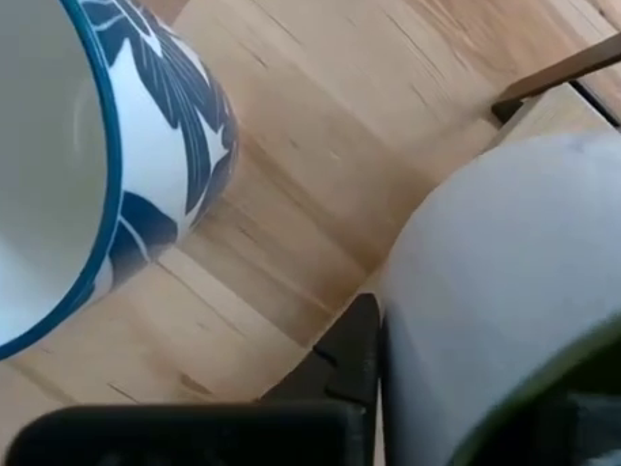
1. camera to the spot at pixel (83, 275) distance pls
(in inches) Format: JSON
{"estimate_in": 3.1}
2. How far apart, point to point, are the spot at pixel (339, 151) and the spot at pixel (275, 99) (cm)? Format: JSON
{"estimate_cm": 3.2}
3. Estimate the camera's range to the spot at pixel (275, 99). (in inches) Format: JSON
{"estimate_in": 6.9}
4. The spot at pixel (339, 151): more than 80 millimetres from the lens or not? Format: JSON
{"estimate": true}
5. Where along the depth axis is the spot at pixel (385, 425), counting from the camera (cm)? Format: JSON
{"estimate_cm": 8.3}
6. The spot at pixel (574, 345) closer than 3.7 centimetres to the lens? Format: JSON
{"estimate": false}
